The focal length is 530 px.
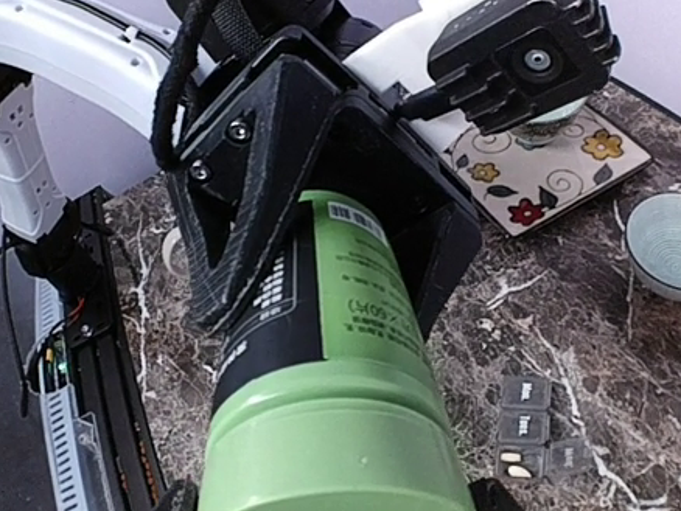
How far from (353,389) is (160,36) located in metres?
0.28

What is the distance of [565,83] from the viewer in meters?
0.14

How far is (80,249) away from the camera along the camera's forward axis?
0.60 metres

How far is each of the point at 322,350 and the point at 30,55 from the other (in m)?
0.31

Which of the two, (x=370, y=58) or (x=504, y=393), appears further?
(x=504, y=393)

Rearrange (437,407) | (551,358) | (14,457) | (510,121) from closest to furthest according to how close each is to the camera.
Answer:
(437,407) → (510,121) → (551,358) → (14,457)

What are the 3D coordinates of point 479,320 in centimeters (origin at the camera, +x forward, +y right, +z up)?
(47.4, 12.7, -6.0)

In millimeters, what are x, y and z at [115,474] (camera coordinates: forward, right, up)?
(458, -217, -215)

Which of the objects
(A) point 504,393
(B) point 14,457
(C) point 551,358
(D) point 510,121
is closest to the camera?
(D) point 510,121

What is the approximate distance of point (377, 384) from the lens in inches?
3.53

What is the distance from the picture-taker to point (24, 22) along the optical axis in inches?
10.72

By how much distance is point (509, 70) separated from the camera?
0.465ft

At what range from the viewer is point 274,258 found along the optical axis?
0.13 m

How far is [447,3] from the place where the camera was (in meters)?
0.16

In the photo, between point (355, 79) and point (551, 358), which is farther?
point (551, 358)

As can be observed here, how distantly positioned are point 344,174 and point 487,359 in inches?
12.67

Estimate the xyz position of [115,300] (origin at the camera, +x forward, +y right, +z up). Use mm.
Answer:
(612, -275, -57)

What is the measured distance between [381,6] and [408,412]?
0.84m

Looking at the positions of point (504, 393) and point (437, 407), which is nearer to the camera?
point (437, 407)

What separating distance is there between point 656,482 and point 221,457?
0.39 m

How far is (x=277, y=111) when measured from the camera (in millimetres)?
142

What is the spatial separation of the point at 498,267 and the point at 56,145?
65.2cm

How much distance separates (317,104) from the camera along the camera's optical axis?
15.0 centimetres
